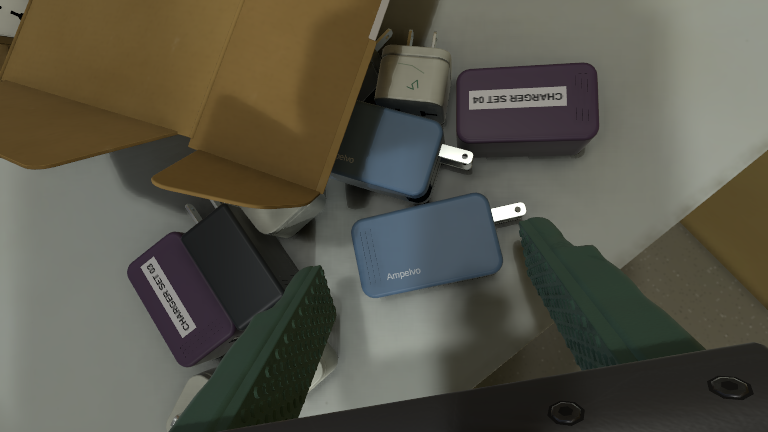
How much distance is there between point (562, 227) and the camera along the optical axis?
22.7cm

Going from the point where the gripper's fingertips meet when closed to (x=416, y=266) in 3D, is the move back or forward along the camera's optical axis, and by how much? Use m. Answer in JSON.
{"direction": "forward", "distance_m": 0.023}

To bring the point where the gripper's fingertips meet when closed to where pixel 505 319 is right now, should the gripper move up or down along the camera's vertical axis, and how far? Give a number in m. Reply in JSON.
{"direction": "down", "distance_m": 0.030}

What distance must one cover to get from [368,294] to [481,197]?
0.223 feet

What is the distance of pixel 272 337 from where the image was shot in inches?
5.23

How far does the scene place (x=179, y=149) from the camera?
270mm

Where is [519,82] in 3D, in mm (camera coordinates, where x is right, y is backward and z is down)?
(62, -208, -61)

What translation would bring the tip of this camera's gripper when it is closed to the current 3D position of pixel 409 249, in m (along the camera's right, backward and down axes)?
(-0.004, -0.024, -0.007)

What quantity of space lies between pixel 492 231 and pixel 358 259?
0.06m

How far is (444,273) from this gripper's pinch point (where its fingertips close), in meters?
0.02

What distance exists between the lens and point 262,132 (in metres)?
0.17

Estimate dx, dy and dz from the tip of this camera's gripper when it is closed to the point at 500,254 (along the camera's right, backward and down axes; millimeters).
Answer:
(36, -18, -5)

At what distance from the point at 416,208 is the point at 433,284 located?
36mm

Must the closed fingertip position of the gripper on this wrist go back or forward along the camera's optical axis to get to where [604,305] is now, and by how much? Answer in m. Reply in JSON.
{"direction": "back", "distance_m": 0.081}

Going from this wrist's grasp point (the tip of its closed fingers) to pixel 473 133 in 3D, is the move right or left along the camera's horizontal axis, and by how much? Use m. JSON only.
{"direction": "right", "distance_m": 0.025}

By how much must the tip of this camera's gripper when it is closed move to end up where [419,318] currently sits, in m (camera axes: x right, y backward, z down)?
(0.002, -0.050, 0.031)

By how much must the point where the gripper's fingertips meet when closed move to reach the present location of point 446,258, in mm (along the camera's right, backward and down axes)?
(12, -21, -3)

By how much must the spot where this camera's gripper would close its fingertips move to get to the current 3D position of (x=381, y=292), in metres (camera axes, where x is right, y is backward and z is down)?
(-0.017, -0.024, 0.013)

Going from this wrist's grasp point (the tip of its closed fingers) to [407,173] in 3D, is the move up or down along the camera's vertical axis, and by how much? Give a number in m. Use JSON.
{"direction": "up", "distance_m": 0.042}

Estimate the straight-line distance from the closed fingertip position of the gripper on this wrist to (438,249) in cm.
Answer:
2.5
